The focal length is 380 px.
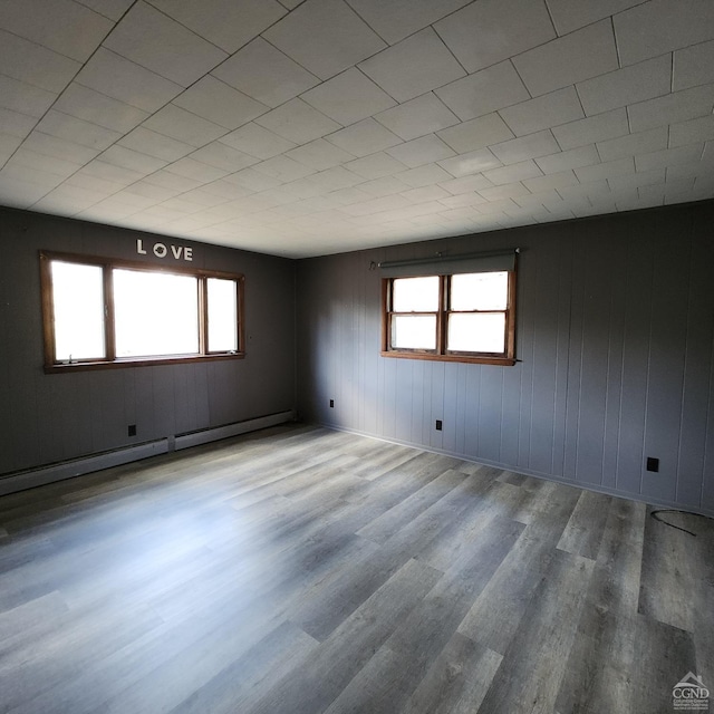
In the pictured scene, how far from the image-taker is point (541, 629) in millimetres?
1920

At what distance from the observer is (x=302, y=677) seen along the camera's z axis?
5.37 feet

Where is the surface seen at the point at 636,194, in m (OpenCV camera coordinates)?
(2.15, -1.25, 2.94)

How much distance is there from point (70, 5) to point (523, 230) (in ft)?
12.3

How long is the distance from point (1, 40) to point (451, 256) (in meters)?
3.79

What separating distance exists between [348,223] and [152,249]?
2.31 meters

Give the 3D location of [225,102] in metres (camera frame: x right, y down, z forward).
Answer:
(-0.60, -1.16, 1.75)

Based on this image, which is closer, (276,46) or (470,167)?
(276,46)

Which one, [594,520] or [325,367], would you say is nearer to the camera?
[594,520]

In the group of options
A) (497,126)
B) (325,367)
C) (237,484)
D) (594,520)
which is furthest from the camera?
(325,367)

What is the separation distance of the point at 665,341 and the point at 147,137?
407cm

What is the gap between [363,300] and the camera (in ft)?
17.2

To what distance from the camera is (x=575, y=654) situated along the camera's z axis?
5.83ft

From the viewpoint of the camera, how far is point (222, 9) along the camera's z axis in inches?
48.1

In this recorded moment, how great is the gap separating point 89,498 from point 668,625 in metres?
4.17

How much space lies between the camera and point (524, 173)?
255 cm

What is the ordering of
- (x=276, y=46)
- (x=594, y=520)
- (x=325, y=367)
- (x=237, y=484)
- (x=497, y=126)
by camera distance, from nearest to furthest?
1. (x=276, y=46)
2. (x=497, y=126)
3. (x=594, y=520)
4. (x=237, y=484)
5. (x=325, y=367)

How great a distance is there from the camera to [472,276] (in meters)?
4.34

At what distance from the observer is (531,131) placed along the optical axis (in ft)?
6.51

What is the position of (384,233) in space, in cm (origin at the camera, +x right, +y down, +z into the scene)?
(31, -138, 429)

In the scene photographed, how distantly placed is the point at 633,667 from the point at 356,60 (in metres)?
2.82

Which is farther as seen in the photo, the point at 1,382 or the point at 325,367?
the point at 325,367

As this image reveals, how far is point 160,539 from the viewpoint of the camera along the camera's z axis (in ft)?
8.87
